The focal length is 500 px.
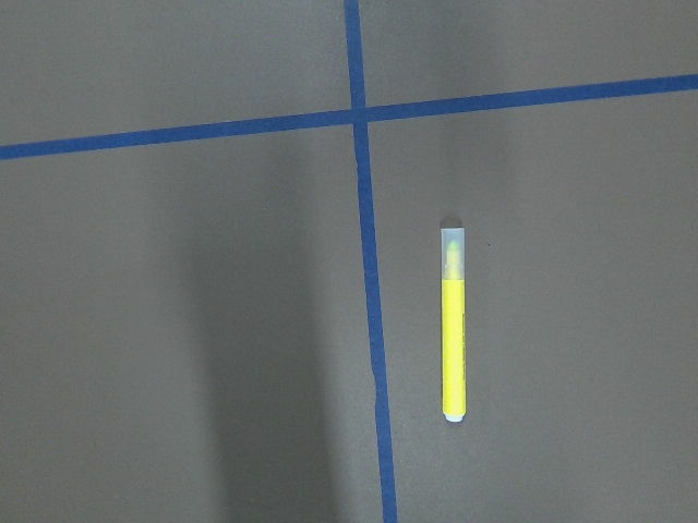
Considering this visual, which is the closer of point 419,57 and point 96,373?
point 419,57

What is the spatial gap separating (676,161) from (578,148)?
66mm

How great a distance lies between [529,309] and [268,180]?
8.08 inches

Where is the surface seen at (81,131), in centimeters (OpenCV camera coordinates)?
(-19.7, -9.4, 36.9)

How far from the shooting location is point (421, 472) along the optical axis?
363 millimetres

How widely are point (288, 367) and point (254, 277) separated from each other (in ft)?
0.231

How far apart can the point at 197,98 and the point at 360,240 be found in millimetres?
155

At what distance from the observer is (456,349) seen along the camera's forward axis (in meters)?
0.353

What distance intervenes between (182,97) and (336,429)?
0.265 metres

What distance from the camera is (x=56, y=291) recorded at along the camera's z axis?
377 mm

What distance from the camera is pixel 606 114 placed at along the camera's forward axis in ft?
1.116

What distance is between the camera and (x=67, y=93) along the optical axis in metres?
0.368

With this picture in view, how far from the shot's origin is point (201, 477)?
1.234ft

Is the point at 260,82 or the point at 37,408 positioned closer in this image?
the point at 260,82

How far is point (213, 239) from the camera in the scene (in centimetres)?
36.6

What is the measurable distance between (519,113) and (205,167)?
22.4cm

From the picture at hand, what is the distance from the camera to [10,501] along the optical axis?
0.389 meters

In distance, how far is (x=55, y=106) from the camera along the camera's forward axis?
0.369 m

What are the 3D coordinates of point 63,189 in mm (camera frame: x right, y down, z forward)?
(-212, -52, 372)

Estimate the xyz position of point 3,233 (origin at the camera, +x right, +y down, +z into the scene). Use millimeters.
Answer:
(-260, -20, 378)
